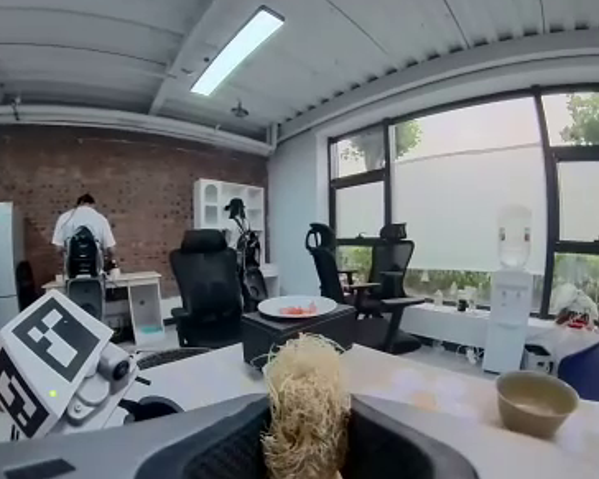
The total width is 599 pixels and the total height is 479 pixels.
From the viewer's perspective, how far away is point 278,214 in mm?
3803

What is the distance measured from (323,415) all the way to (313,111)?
3657 mm

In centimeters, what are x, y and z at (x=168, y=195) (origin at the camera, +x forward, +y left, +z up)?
(302.4, 167.1, 59.7)

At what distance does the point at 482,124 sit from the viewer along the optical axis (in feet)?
6.848

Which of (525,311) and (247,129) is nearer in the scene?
(525,311)

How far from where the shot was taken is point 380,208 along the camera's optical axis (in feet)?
9.866

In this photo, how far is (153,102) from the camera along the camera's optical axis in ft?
8.130

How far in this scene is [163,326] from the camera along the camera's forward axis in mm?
2559

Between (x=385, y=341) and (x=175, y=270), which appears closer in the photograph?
(x=385, y=341)

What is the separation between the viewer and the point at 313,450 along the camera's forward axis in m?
0.068

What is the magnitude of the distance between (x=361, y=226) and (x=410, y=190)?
2.602 feet

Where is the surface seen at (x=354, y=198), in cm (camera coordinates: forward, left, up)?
(329.7, -73.3, 56.1)

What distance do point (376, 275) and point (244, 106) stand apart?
8.897 ft

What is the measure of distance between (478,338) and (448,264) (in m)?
0.868

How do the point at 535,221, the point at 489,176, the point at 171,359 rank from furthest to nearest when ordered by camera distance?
the point at 489,176 > the point at 535,221 > the point at 171,359

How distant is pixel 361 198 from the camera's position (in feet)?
10.587

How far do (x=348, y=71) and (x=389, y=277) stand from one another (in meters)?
2.200

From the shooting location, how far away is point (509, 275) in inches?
58.32

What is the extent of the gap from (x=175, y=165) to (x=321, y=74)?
6.883 feet

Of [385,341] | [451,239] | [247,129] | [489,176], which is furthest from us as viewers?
[247,129]

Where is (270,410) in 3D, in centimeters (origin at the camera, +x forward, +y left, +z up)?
(7.8, 1.1, -6.2)

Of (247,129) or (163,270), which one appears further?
(247,129)

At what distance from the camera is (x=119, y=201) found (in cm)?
261.4
